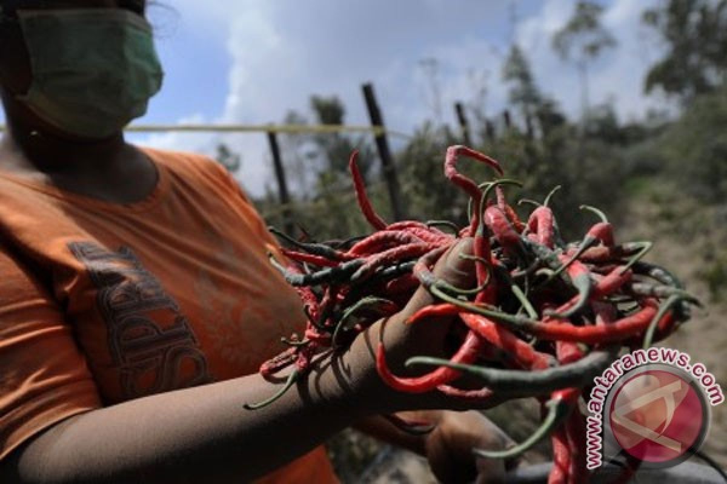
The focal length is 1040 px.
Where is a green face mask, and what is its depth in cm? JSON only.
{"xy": [90, 68], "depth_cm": 116.6}
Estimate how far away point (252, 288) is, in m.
1.05
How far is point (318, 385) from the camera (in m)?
0.77
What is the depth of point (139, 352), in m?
0.92
